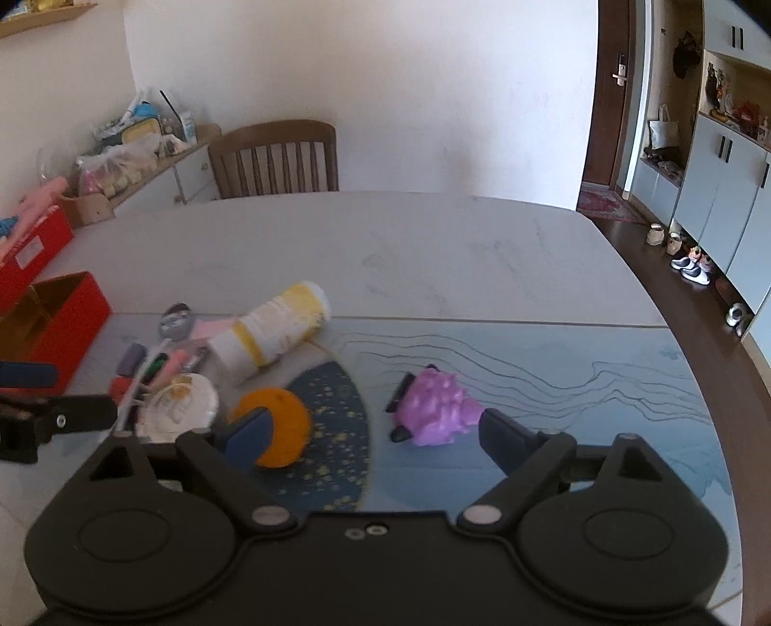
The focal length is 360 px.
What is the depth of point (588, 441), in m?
0.22
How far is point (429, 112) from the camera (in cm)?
97.9
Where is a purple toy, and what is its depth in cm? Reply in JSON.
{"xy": [436, 410], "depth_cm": 21.0}
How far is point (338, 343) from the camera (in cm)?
31.3
